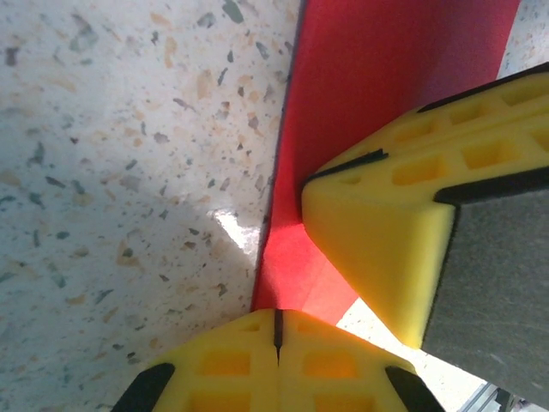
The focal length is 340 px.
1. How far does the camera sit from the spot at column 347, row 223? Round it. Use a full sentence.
The distance between the lens and the spot at column 347, row 223 is 3 in.
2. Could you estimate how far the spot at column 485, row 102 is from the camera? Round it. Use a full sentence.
In this image, the depth of the spot at column 485, row 102 is roughly 3 in.
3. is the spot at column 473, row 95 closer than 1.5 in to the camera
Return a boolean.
false
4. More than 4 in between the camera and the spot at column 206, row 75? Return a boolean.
false
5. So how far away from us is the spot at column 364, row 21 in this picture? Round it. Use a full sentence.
Along the camera's viewing axis, the spot at column 364, row 21 is 3 in out.
